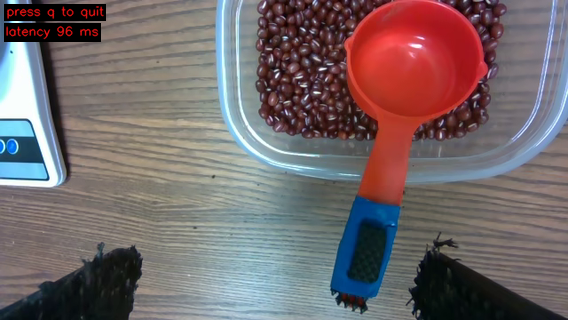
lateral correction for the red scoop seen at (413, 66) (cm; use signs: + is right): 7.2
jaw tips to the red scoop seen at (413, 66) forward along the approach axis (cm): 9.4
